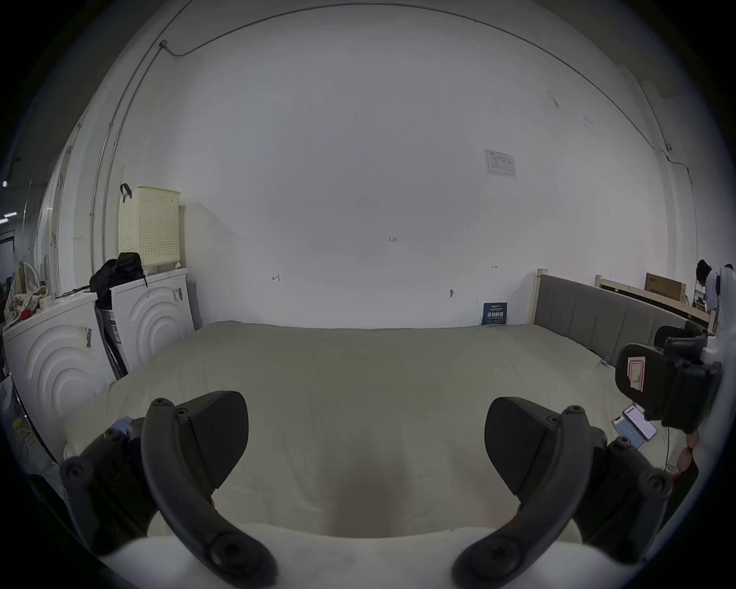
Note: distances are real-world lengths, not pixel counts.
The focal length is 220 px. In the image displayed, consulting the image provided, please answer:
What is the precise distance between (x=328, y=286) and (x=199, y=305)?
929 mm

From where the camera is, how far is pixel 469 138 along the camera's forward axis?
0.96 m

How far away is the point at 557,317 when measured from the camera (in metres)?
0.88

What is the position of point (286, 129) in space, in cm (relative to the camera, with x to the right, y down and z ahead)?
(-46.9, -94.9, 94.6)

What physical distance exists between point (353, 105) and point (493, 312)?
1475 millimetres

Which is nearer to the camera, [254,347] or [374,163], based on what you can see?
[254,347]

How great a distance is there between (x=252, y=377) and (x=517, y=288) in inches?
57.20

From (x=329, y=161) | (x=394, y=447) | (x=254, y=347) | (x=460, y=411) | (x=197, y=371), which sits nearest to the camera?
(x=394, y=447)

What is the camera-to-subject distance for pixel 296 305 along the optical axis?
3.831 ft

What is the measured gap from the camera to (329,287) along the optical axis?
1.15 m

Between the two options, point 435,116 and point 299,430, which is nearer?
point 299,430

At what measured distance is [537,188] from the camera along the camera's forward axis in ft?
3.32

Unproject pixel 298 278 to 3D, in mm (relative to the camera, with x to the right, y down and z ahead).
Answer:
(-381, -90, 1137)

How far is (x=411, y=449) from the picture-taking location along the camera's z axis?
392 millimetres

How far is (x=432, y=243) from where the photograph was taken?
1101 mm

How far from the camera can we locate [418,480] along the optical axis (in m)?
0.31

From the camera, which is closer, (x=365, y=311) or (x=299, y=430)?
(x=299, y=430)

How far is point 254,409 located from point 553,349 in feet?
3.84

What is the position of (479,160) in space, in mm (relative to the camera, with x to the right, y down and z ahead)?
(643, -782, 994)

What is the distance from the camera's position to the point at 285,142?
3.171 ft

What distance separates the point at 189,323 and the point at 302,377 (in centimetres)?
96.1

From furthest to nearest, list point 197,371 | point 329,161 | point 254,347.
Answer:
point 329,161 > point 254,347 > point 197,371

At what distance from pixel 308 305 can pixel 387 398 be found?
748 millimetres
